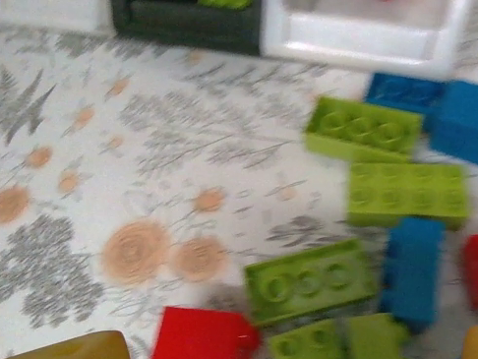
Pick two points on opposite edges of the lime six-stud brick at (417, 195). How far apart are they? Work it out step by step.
Actual size ≈ 6.1 cm
Opposite edges: (350, 193), (468, 197)
Size in pixels = sqrt((468 - 350)^2 + (197 - 193)^2) = 118 px
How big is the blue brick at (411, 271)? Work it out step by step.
Actual size ≈ 5.0 cm
Opposite edges: (406, 325), (417, 218)
Size in pixels = sqrt((417 - 406)^2 + (325 - 218)^2) = 108 px
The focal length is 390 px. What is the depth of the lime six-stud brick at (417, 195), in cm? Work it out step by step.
Depth = focal length * actual size / size in pixels = 390 * 6.1 / 118 = 20.2 cm
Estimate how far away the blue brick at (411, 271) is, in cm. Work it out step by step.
Depth = focal length * actual size / size in pixels = 390 * 5.0 / 108 = 18.1 cm
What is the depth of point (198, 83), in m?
0.290
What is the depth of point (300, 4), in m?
0.271
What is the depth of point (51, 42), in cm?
33.6
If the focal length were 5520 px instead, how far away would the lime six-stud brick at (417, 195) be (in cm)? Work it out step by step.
Depth = focal length * actual size / size in pixels = 5520 * 6.1 / 118 = 285.4 cm
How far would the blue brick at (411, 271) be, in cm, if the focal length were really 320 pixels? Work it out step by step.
Depth = focal length * actual size / size in pixels = 320 * 5.0 / 108 = 14.8 cm
